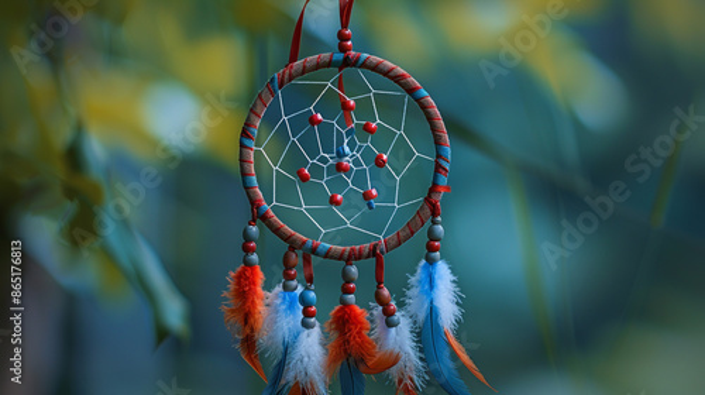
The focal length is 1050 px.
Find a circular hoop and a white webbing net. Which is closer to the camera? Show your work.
Circular hoop: pixel (343, 62), depth ≈ 77.0 cm
White webbing net: pixel (322, 158), depth ≈ 88.2 cm
Comparison: 77.0 < 88.2
Closer to the camera: circular hoop
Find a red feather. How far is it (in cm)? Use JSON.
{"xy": [246, 312], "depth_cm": 78.2}
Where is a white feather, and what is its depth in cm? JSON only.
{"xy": [399, 346], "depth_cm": 77.5}
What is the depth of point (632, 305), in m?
0.884
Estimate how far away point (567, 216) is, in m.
0.887
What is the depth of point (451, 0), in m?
0.870
